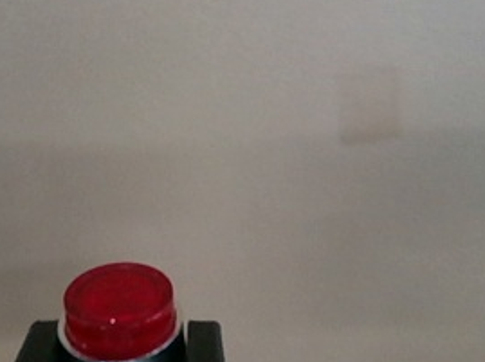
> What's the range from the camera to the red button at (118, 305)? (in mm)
Estimated at 140mm.
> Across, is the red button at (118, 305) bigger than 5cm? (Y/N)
N
